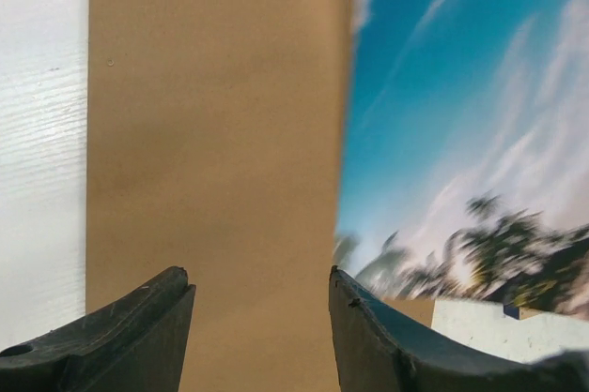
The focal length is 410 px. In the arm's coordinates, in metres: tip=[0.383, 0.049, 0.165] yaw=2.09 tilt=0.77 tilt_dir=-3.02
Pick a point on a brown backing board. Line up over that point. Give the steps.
Brown backing board: at (216, 74)
Where the gripper would land: (190, 214)
Gap right in the picture: about 0.021 m
Gap up in the picture: about 0.097 m
Picture right, in the arm's axes = (cos(yaw), sin(yaw)) = (cos(2.09), sin(2.09)) = (-0.496, 0.868)
Picture up, in the arm's axes = (-sin(yaw), cos(yaw)) = (-0.868, -0.496)
Move = gap right * picture right + gap up * picture up = 0.021 * (-0.496, 0.868) + 0.097 * (-0.868, -0.496) = (-0.095, -0.030) m
Target = tip + move = (0.383, 0.049) + (-0.095, -0.030) = (0.288, 0.019) m
Length of the move = sqrt((-0.095)^2 + (-0.030)^2) = 0.100 m
Lined up to begin with (within 0.02 m)? 0.100 >= 0.02, so no
